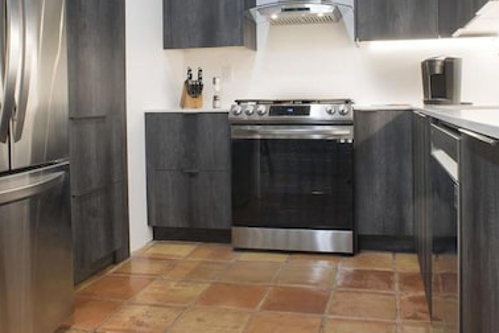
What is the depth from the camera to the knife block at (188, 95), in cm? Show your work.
Edge pixels: (190, 80), (190, 109)
Physical size across the line of sight: about 22.9 cm
Apparent size = 109 - 80 = 29 px
Focal length: about 430 px
Depth = focal length * physical size / apparent size = 430 * 22.9 / 29 = 339.6 cm
